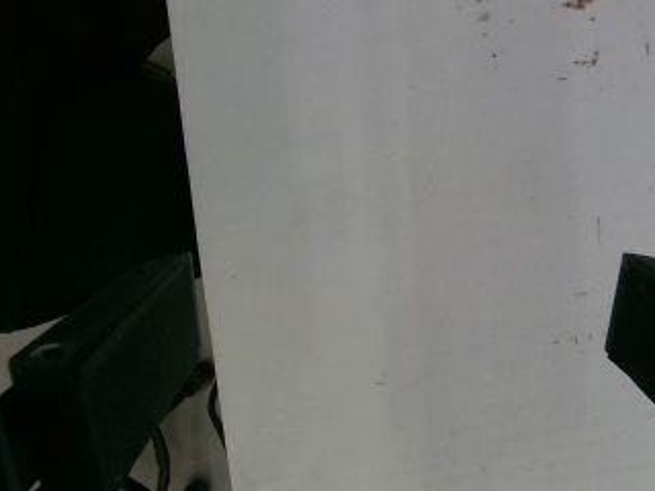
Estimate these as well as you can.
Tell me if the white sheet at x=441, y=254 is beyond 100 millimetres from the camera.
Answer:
Yes
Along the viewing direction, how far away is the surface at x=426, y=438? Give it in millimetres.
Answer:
269
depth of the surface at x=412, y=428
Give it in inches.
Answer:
10.6
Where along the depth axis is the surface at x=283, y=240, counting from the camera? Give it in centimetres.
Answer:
27.1
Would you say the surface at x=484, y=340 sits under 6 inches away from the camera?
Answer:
No
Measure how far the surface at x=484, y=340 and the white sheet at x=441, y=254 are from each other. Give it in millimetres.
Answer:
58
